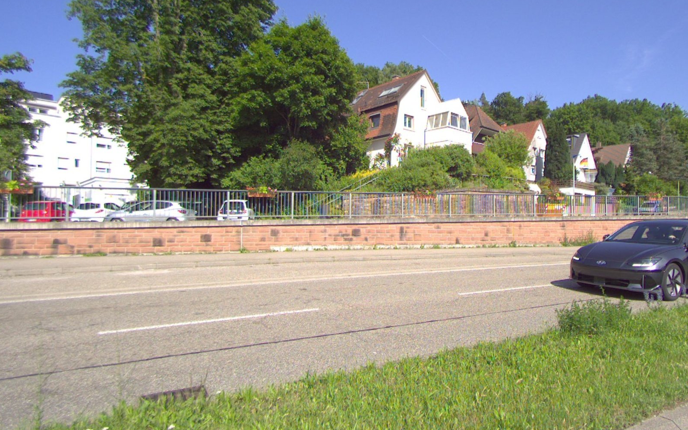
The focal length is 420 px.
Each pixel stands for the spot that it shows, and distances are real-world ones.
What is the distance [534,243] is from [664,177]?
70192mm

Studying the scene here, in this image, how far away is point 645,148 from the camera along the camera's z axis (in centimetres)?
6671

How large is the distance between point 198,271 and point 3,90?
33.0ft

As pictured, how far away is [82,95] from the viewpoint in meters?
27.0

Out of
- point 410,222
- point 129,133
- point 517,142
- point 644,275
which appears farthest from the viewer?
point 517,142

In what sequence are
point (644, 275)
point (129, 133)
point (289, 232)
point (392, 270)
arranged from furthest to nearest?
1. point (129, 133)
2. point (289, 232)
3. point (392, 270)
4. point (644, 275)

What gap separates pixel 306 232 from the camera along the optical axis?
16068 mm

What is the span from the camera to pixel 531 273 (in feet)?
34.9

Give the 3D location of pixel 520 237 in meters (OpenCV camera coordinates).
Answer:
(8.18, 1.01, 19.19)

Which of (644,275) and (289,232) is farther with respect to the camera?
(289,232)

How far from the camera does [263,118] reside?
27.8 metres

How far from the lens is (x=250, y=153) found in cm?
2940

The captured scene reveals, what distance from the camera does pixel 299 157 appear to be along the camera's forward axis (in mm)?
23761

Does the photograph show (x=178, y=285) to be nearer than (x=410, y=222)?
Yes

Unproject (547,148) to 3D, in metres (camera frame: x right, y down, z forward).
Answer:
(28.88, -9.03, 58.39)

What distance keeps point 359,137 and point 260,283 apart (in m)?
22.7

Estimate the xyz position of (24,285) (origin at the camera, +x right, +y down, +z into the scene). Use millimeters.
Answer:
(-6021, 1276, 8485)

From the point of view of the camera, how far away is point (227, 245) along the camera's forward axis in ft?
49.1

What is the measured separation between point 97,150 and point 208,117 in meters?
28.3

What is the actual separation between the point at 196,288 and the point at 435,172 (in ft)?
63.6

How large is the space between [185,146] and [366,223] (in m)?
15.3

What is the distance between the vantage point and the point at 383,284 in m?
8.76
